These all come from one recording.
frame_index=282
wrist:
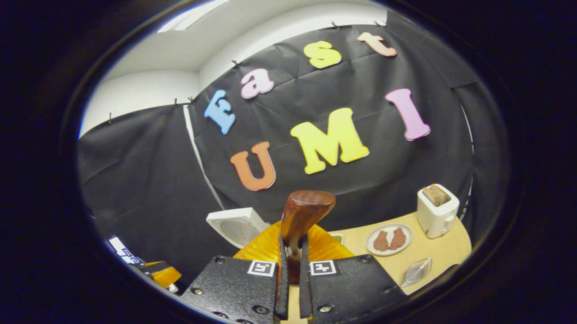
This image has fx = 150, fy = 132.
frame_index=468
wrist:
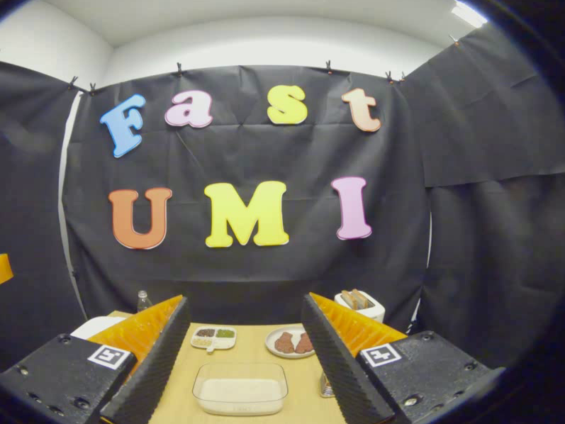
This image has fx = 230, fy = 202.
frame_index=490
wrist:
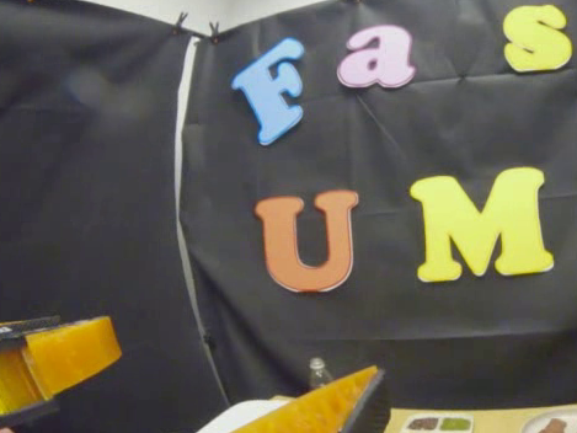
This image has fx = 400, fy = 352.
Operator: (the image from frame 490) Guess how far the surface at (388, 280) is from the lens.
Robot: 1.016m
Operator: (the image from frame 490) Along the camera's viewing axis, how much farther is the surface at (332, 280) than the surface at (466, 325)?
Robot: 0.185m
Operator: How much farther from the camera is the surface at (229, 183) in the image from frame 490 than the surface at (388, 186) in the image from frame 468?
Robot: 0.213m
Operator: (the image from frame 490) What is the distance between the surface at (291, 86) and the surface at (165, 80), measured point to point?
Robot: 0.425m
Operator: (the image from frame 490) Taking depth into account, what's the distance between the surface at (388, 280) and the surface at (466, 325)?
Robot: 0.250m
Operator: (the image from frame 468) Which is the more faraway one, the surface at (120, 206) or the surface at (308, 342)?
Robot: the surface at (120, 206)
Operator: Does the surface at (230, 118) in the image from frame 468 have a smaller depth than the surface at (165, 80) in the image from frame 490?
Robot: yes
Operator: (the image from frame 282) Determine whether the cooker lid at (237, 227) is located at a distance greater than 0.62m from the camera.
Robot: no
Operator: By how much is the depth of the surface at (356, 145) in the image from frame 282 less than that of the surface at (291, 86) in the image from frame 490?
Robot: 0.497m
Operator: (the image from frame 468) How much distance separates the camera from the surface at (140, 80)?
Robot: 0.857m
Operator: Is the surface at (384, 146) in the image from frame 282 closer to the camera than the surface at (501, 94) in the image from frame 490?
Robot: yes
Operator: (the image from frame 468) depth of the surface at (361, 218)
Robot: 1.022m
